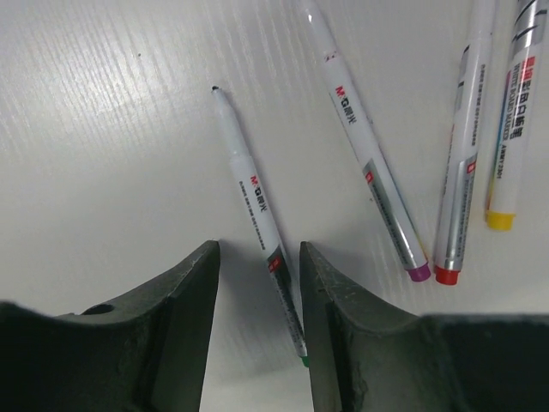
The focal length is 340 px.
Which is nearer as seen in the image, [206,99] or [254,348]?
[206,99]

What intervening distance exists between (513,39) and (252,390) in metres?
0.191

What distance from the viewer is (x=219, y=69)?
0.448ft

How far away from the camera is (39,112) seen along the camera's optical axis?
0.465 feet

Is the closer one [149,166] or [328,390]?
[328,390]

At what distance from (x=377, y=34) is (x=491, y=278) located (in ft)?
0.386

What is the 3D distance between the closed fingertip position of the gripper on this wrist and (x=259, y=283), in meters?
0.018

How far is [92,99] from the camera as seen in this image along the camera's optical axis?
14.0cm

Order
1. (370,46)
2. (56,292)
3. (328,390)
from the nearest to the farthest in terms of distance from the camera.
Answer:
(328,390), (370,46), (56,292)

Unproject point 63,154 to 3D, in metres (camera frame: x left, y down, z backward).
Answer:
(0.092, -0.024, -0.145)

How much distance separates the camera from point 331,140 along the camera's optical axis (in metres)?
0.141

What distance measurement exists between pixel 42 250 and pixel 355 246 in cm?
14.3

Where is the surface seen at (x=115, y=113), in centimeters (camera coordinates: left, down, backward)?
(6.7, -4.0, -14.1)

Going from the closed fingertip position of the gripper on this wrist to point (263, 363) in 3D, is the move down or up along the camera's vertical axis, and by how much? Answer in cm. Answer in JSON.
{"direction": "down", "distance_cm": 5.6}

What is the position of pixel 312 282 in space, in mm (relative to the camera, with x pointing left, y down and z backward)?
(-11, 22, -98)

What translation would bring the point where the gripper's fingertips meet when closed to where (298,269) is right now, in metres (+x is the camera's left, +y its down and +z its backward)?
(-0.010, 0.009, -0.002)

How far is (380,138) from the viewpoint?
0.140 meters

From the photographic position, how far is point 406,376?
3.6cm

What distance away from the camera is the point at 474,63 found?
0.128 meters

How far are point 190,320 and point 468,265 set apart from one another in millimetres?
125

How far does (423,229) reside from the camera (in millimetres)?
147

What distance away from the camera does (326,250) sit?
15.0cm

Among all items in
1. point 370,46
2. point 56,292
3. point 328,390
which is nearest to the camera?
point 328,390

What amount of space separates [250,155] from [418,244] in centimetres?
8.0

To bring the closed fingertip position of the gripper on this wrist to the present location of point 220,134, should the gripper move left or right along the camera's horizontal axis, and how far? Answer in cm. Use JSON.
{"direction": "left", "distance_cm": 2.4}

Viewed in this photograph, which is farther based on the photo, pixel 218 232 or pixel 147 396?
pixel 218 232

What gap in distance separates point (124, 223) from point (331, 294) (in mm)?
103
